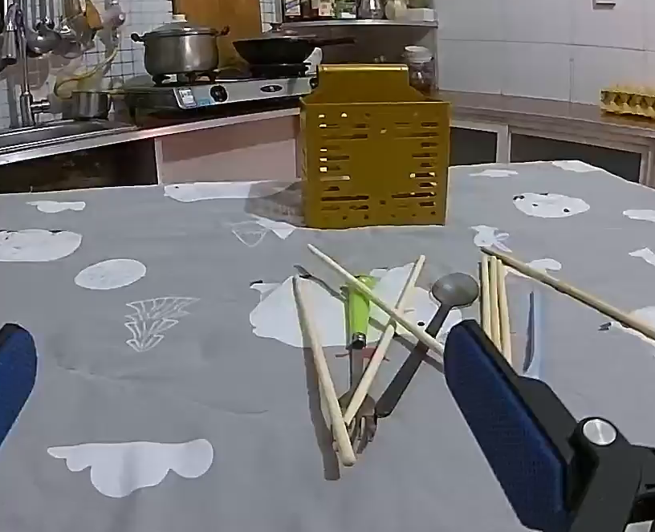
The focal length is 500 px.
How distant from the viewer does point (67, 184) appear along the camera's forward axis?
3.694 feet

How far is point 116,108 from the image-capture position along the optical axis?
1578mm

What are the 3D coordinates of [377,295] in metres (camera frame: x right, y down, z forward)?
(0.035, 0.021, 0.345)

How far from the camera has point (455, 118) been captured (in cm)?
158.9

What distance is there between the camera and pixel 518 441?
8.2 centimetres

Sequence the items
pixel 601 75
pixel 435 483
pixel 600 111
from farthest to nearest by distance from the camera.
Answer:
pixel 601 75 → pixel 600 111 → pixel 435 483

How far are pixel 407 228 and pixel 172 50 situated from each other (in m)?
1.19

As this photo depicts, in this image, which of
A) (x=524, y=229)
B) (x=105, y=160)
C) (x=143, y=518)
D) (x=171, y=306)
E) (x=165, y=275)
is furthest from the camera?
(x=105, y=160)

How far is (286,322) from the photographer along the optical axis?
0.34 metres

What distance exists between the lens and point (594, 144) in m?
1.29

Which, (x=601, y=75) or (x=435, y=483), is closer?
(x=435, y=483)

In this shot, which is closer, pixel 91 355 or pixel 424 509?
pixel 424 509

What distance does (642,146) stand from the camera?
3.873 ft

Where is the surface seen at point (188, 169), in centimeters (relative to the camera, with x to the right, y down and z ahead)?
(-39.1, -27.0, 134.2)

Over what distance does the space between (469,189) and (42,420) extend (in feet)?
1.81

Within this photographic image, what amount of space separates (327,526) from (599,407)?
0.547 feet

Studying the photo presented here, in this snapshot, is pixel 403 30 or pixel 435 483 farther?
pixel 403 30

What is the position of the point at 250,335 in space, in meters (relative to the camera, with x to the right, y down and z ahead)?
(-0.049, 0.046, 0.322)

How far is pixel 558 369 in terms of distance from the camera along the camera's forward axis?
284mm

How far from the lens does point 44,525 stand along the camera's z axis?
0.17 m

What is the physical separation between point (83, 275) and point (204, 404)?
0.20 m

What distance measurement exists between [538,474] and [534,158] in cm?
157.8

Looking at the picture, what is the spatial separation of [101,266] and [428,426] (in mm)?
308
